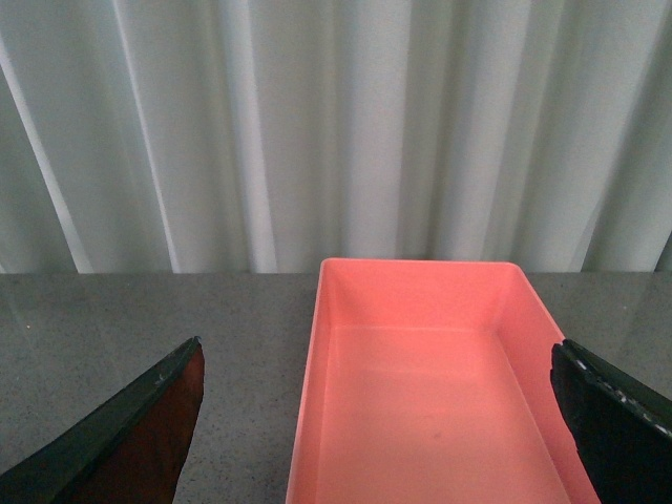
Give a pixel on the bin, and its distance along the optical axis in inches. Answer: (307, 399), 13 inches
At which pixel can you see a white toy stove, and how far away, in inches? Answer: I'd need a view that shows the white toy stove, and this one doesn't.
